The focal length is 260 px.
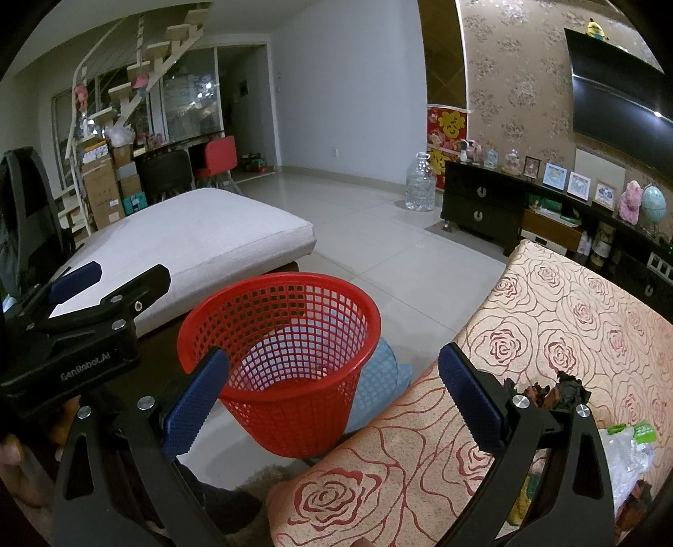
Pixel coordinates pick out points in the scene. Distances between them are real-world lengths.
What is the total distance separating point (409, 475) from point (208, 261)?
1.582 ft

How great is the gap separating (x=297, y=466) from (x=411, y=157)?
7.148ft

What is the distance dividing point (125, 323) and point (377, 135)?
2.454 meters

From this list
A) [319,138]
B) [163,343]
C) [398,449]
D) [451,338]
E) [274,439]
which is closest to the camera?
[398,449]

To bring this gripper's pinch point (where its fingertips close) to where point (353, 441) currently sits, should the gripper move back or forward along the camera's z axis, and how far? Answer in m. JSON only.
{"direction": "forward", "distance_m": 0.078}

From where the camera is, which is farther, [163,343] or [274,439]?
[163,343]

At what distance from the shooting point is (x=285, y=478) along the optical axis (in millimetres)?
447

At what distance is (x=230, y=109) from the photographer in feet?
12.733

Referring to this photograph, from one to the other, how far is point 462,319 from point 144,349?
99.6 cm

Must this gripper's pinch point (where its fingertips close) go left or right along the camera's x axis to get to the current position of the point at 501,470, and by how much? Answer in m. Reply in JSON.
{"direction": "right", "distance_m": 0.038}

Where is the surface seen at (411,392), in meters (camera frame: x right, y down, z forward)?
(0.080, 0.121, 0.246)

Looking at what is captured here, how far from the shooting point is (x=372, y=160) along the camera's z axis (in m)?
2.292

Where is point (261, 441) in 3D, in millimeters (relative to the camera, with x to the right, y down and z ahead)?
(-86, 193, 255)

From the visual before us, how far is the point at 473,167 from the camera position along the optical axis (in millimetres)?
1172

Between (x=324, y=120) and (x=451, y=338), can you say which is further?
(x=324, y=120)

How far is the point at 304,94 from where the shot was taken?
2533 millimetres

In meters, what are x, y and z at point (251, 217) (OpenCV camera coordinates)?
(-0.210, -0.152, 0.621)

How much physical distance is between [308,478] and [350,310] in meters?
0.196

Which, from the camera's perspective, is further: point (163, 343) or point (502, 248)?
point (502, 248)

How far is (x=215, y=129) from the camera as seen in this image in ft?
9.209

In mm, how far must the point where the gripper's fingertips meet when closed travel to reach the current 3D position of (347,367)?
74

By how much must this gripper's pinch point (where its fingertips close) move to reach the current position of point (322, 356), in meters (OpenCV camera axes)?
(-0.019, 0.081, 0.246)

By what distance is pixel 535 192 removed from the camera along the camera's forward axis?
0.967 m

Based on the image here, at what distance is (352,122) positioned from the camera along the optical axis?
2243 millimetres

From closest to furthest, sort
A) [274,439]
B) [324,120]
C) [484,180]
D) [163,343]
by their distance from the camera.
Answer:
1. [274,439]
2. [163,343]
3. [484,180]
4. [324,120]

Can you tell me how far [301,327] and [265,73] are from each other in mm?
4003

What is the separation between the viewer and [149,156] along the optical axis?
1.796m
